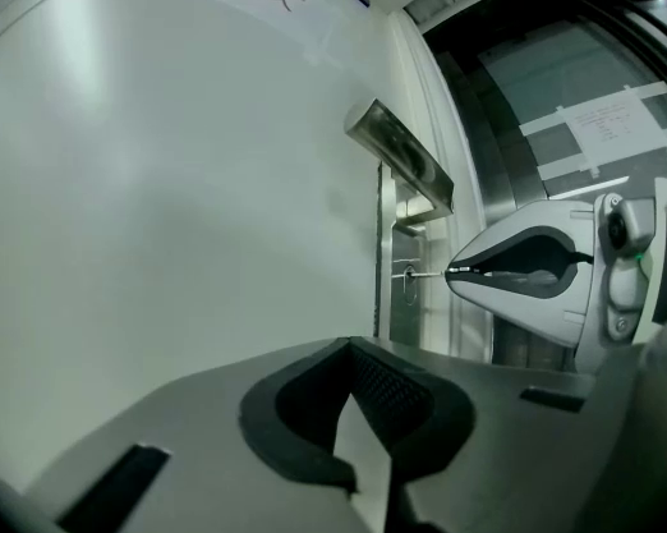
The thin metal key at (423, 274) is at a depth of 20.1 centimetres.
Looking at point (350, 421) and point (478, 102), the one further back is point (478, 102).
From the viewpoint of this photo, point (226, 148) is 9.7 centimetres away.
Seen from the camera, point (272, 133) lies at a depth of 11.6 centimetres.
